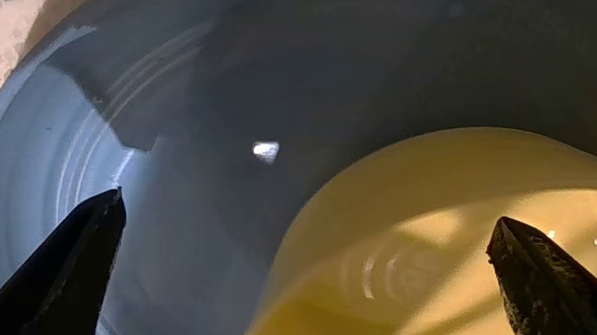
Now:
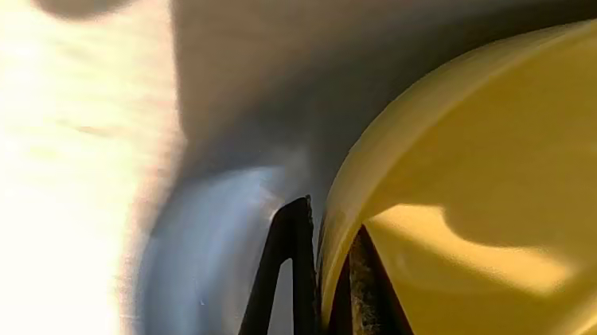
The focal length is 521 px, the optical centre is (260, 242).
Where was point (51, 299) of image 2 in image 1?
out of view
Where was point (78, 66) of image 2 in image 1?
out of view
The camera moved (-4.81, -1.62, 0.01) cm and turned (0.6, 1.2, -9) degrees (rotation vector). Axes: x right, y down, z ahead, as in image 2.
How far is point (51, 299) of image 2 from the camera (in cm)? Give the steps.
Match in image 1: out of view, so can't triangulate
Depth ≈ 19.0 cm
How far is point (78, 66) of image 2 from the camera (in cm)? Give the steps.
Match in image 1: out of view, so can't triangulate
Depth ≈ 13.9 cm
